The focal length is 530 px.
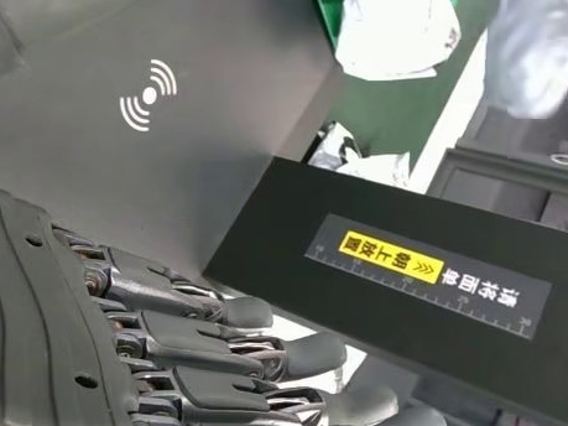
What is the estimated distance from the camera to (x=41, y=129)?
372mm

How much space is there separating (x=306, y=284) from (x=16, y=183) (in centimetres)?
25.7

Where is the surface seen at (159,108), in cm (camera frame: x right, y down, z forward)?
(-10.3, -8.7, 45.1)

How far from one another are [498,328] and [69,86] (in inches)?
14.54

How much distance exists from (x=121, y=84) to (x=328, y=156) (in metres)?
0.344

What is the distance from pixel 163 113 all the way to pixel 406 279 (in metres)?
0.253

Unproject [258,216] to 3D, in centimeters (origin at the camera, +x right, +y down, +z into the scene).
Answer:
(-2.6, 0.4, 56.2)

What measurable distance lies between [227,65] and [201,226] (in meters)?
0.156

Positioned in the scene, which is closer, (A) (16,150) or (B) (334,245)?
(A) (16,150)

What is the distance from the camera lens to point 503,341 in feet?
1.346

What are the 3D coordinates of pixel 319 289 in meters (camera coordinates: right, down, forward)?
(0.034, 0.071, 0.495)

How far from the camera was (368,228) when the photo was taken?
50.7cm

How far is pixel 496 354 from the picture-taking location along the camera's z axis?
0.407 m

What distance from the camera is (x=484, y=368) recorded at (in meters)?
0.406

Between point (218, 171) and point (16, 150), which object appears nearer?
point (16, 150)

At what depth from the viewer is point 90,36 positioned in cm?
38.1

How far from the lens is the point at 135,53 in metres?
0.416

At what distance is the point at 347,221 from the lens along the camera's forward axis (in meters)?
0.520

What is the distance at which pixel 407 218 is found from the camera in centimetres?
49.6
